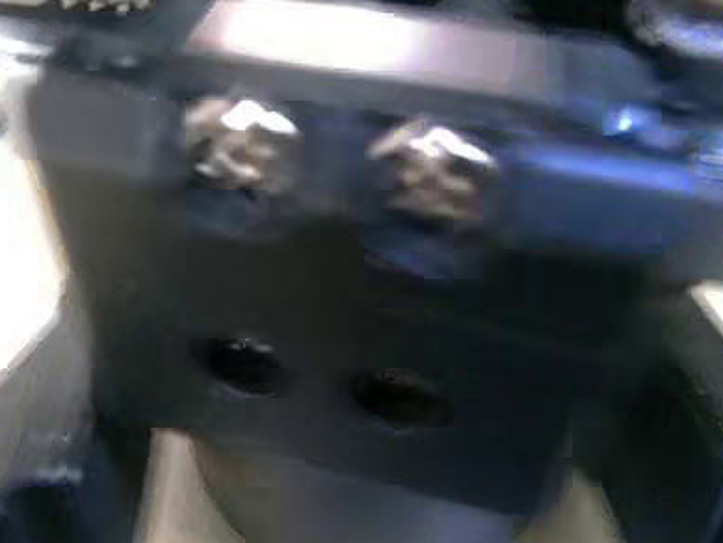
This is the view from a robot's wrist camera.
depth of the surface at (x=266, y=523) 0.091 m
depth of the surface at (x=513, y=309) 0.050 m
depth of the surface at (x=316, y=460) 0.062 m
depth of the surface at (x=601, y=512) 0.093 m
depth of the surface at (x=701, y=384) 0.072 m
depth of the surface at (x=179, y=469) 0.094 m
